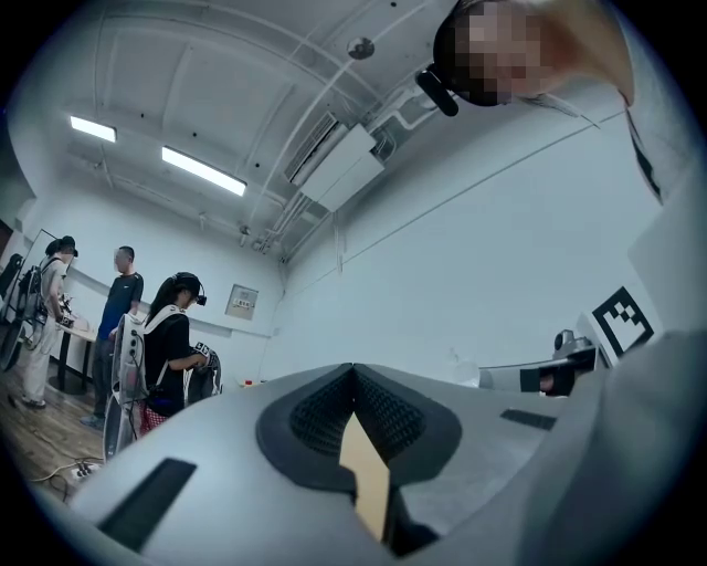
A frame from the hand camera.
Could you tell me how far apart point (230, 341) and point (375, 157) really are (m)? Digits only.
3.23
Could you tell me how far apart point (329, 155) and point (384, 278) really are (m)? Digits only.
1.32
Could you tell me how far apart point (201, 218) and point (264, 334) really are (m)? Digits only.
2.21
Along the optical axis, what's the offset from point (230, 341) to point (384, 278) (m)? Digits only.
-0.93
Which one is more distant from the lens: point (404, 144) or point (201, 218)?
point (201, 218)
